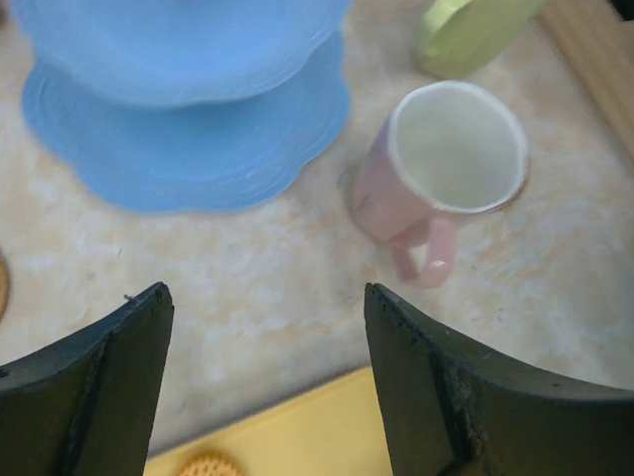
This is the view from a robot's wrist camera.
What's the end-to-end length of the cup? In mm, please. Use a full sentence.
The overall length of the cup works out to 115 mm.

Let me know the depth of the cup. In mm, please. Tell me briefly.
The camera depth at the cup is 291 mm.

Give me the width of the cup, please. In mm, please. Use a full sentence.
To grasp the cup, the gripper must open about 72 mm.

